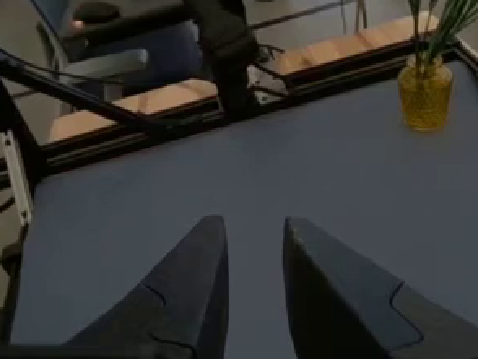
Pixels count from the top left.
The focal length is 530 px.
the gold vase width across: 6 centimeters
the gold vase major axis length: 9 centimeters
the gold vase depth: 72 centimeters
